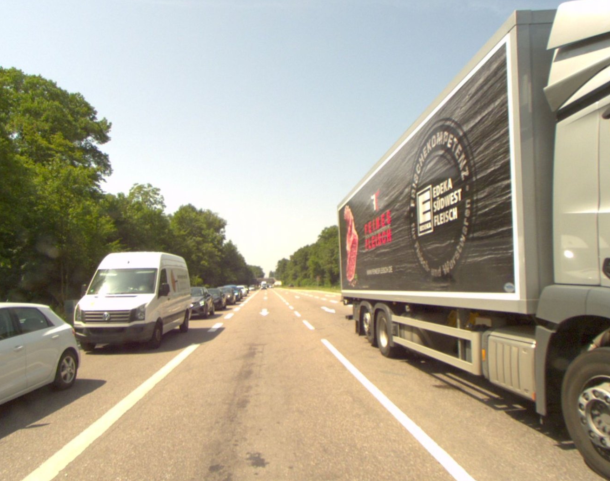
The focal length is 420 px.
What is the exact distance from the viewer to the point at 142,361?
9110 mm

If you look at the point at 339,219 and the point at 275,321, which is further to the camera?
the point at 275,321

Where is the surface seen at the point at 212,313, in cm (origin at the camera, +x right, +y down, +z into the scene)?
(-502, 393, 2199)

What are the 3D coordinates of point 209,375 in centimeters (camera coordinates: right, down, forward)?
(-178, 252, 751)

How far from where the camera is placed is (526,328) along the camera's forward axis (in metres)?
3.99

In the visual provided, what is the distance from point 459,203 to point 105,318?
794 cm

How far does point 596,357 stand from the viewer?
3.80 m

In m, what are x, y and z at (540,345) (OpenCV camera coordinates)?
(2.05, 0.94, 3.89)

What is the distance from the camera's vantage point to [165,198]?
7529 cm

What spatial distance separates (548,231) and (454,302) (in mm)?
1551

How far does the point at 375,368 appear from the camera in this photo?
26.3 ft

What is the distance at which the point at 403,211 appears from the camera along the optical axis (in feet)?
22.7

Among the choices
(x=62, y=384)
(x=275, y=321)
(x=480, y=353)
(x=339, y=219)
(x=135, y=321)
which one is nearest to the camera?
(x=480, y=353)

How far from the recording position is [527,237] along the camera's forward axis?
4100 millimetres

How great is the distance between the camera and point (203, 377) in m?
7.38

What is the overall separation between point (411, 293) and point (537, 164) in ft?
9.71

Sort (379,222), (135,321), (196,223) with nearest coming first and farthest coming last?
(379,222)
(135,321)
(196,223)

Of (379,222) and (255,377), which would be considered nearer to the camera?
(255,377)

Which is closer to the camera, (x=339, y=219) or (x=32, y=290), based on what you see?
(x=339, y=219)

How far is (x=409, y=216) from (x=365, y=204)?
9.36 ft

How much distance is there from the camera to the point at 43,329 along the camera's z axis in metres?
5.80

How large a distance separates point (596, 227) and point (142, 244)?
4721 centimetres

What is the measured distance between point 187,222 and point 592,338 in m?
70.6
